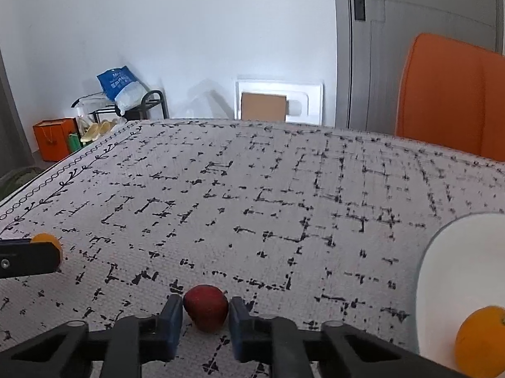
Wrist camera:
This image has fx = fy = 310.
Question: Which has the lower depth value, the orange fruit seen at [44, 238] or the dark red fruit seen at [205, 305]?
Answer: The dark red fruit

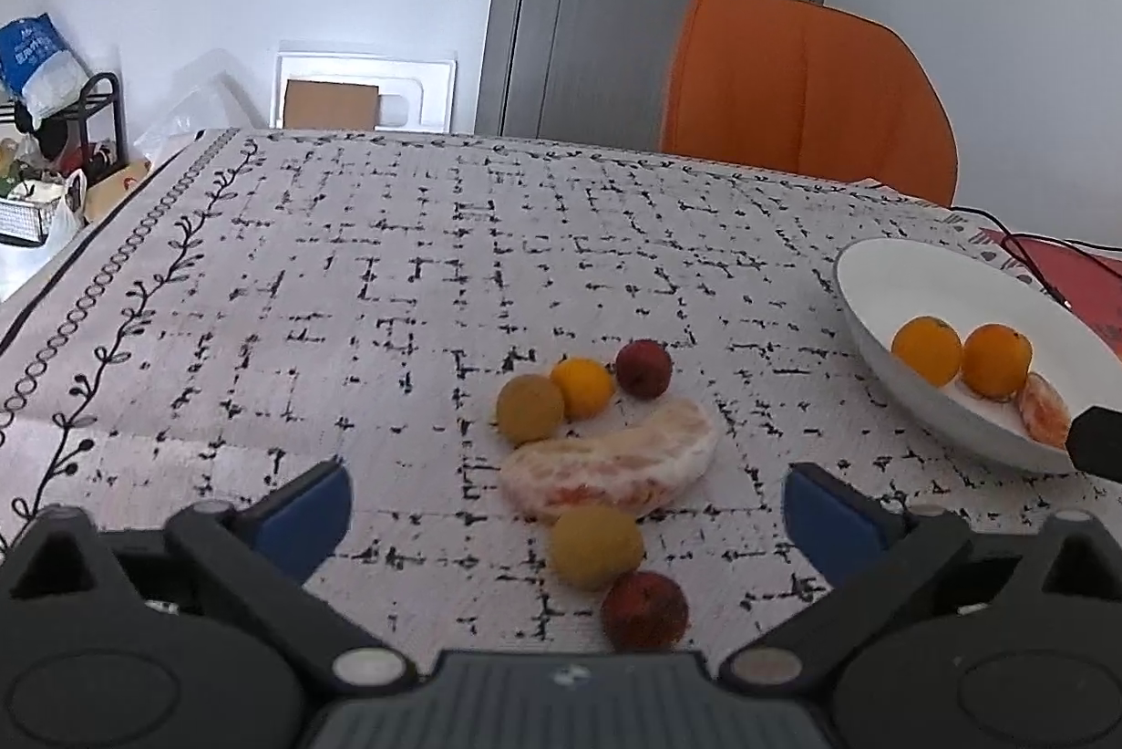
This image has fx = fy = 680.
Question: Which has the lower depth value, the tablecloth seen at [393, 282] or the yellow-brown fruit seen at [595, 546]?
Answer: The yellow-brown fruit

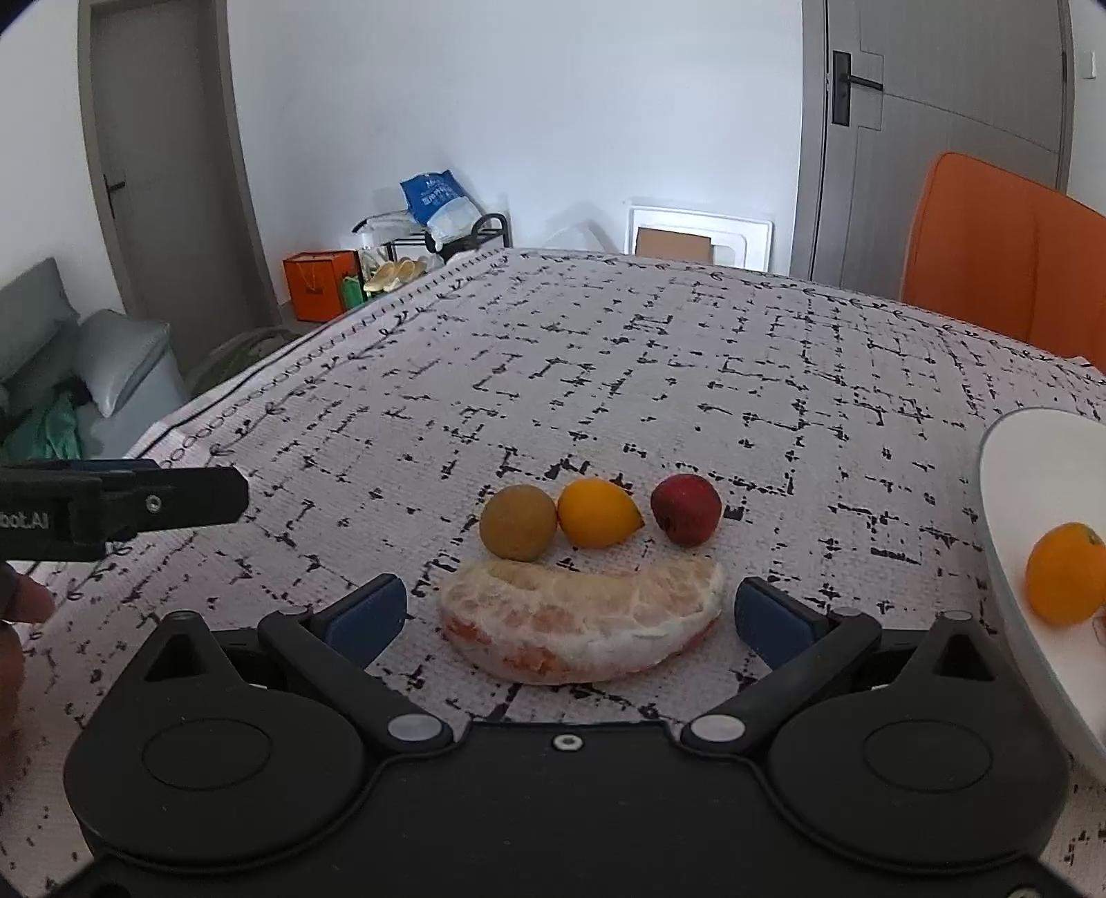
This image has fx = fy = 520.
Question: Which has the lower depth value, the peeled pomelo wedge or the red fruit seen at [686, 510]?
Answer: The peeled pomelo wedge

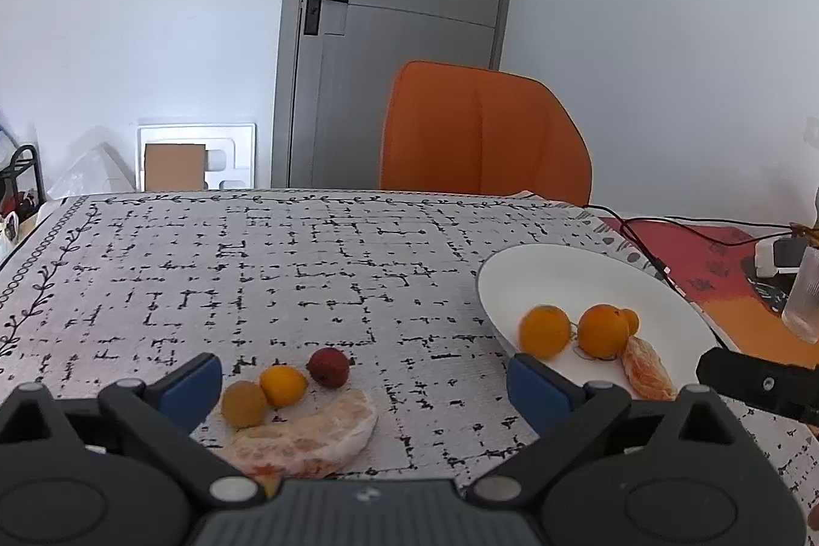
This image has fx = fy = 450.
Question: Which has the lower depth value, the white plate or the orange chair?
Answer: The white plate

